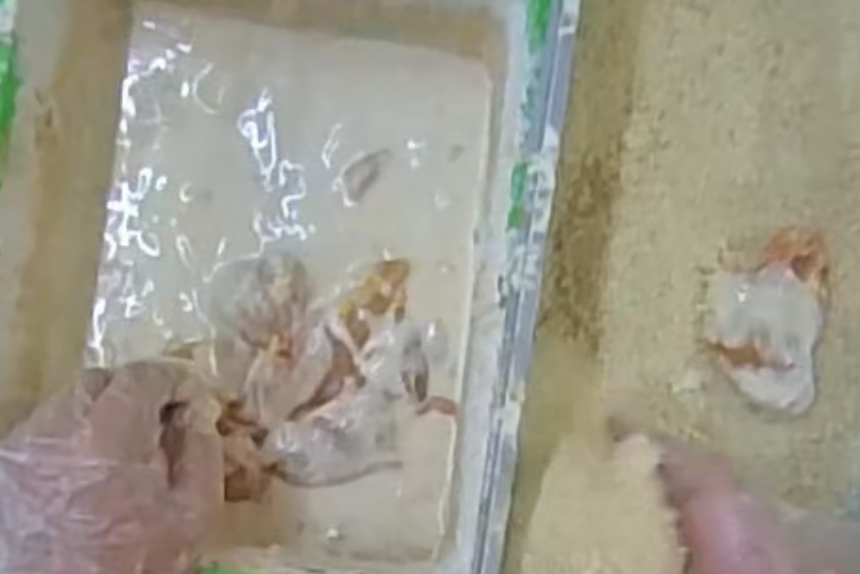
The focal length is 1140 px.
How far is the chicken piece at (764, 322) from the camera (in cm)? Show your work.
Edge pixels: (785, 229), (785, 415)
Physical size: about 10.9 cm
Size in the image = 415 - 229 = 186 px
Depth = focal length * physical size / size in the image = 1140 * 10.9 / 186 = 66.8 cm
